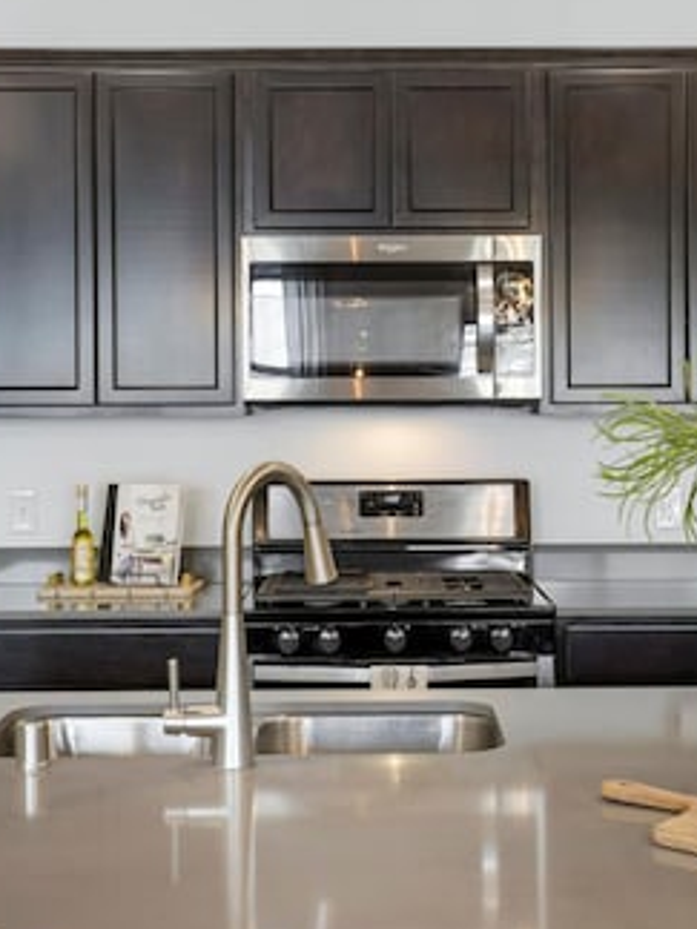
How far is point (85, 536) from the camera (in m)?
4.152
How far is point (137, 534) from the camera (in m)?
4.207
